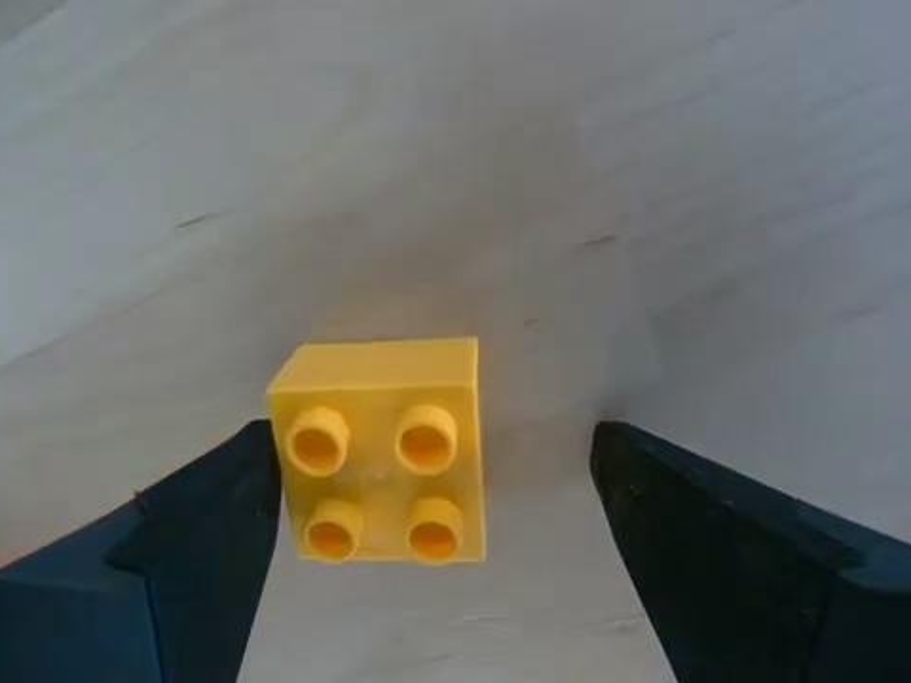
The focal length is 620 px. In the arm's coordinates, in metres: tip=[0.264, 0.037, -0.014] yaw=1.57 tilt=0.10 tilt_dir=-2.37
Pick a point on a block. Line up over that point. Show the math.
Block: at (374, 401)
Where the gripper would land: (433, 455)
Error right in the picture ≈ -0.009 m
Error up in the picture ≈ 0.015 m
Picture right, in the arm's axes = (cos(yaw), sin(yaw)) = (cos(1.57), sin(1.57)) = (0.001, 1.000)
Picture up, in the arm's axes = (-sin(yaw), cos(yaw)) = (-1.000, 0.001)
Move = error right × picture right + error up × picture up = -0.009 × (0.001, 1.000) + 0.015 × (-1.000, 0.001) = (-0.015, -0.009) m
Target = tip + move = (0.264, 0.037) + (-0.015, -0.009) = (0.249, 0.028) m
Distance to move = √((-0.015)² + (-0.009)²) = 0.017 m
Lined up before moving (within 0.02 m)? 0.017 < 0.02, so yes
